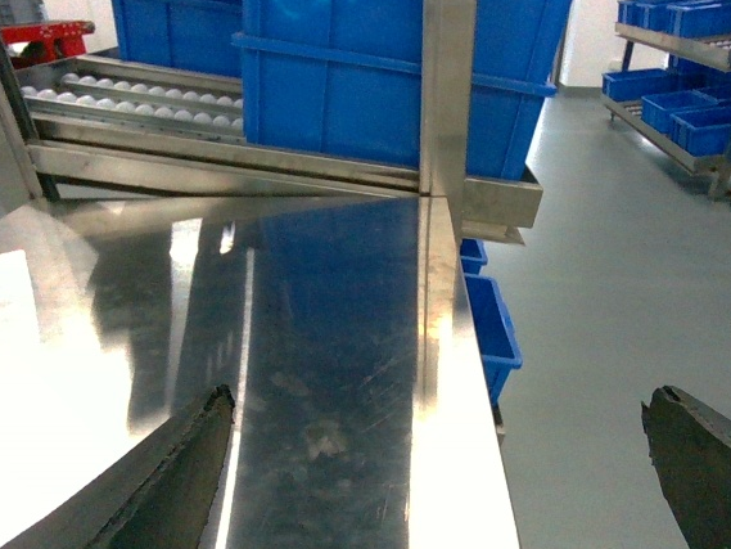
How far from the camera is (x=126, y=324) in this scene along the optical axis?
488 millimetres

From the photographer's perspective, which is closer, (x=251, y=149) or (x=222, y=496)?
(x=222, y=496)

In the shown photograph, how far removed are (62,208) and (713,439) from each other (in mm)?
843

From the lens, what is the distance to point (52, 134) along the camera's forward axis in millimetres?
804

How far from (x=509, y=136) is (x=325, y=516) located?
0.653 metres

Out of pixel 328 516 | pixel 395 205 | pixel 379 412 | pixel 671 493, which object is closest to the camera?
pixel 671 493

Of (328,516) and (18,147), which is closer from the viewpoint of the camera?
(328,516)

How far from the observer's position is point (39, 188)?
79.7 cm

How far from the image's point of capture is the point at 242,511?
311 millimetres

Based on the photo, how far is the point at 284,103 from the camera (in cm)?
80.9

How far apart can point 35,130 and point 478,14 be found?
663 mm

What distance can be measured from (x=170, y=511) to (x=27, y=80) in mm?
1220

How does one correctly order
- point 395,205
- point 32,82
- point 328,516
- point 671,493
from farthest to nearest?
point 32,82, point 395,205, point 328,516, point 671,493

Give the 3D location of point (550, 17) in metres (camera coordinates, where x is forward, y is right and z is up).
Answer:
(0.699, 0.254, 0.353)

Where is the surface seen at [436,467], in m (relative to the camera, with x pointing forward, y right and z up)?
(0.334, 0.047, -0.127)

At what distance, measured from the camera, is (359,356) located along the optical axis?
0.439 meters

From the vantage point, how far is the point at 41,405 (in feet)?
1.301

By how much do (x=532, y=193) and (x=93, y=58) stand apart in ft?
3.326

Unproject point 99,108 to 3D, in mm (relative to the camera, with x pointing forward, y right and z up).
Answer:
(965, -485, 303)

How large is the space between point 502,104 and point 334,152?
272 mm

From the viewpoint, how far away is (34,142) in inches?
30.54

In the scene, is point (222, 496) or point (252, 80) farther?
point (252, 80)

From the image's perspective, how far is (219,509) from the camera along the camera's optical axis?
1.025 ft
